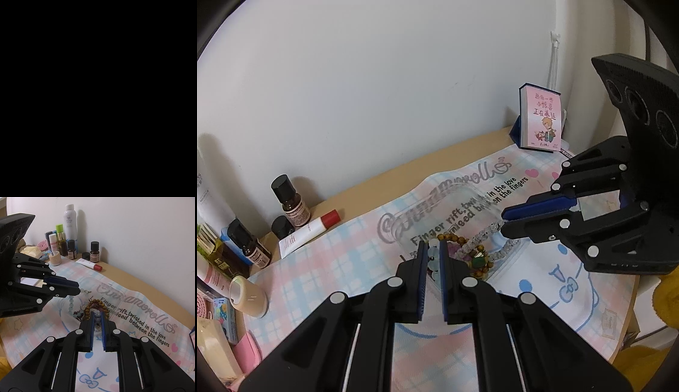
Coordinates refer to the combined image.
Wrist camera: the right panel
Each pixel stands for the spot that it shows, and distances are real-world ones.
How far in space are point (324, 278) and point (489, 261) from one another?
193mm

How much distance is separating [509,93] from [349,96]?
424 mm

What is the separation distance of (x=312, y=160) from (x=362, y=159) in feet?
0.294

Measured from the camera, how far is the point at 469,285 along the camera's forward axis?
0.252ft

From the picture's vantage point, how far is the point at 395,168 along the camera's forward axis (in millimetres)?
333

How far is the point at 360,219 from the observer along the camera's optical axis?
245 millimetres

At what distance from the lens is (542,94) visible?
32.1cm

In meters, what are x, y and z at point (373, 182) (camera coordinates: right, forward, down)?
(-0.106, 0.306, -0.034)

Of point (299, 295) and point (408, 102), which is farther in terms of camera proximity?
point (408, 102)

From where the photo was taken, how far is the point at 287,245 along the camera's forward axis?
0.198 metres

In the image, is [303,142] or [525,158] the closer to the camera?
[303,142]

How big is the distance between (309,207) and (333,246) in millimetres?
117

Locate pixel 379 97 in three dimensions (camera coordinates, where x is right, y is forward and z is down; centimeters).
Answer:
(-8.9, 25.2, -16.7)

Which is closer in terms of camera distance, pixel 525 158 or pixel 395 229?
pixel 395 229

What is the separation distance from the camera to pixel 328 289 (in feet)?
0.559

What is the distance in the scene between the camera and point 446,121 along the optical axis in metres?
0.365

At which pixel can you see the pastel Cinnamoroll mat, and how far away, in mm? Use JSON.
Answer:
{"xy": [333, 259], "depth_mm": 198}

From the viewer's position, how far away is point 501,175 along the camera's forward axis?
318 mm
